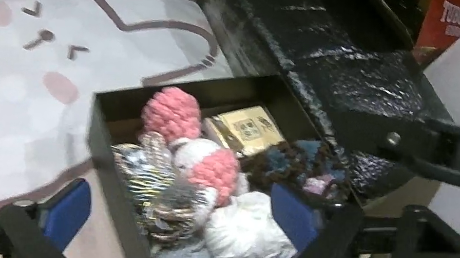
What depth does the camera see the pink-and-white crocheted toy at pixel x=209, y=164 at?
about 0.269 metres

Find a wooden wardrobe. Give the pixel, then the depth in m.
I'd need a view that shows the wooden wardrobe, and this one doesn't.

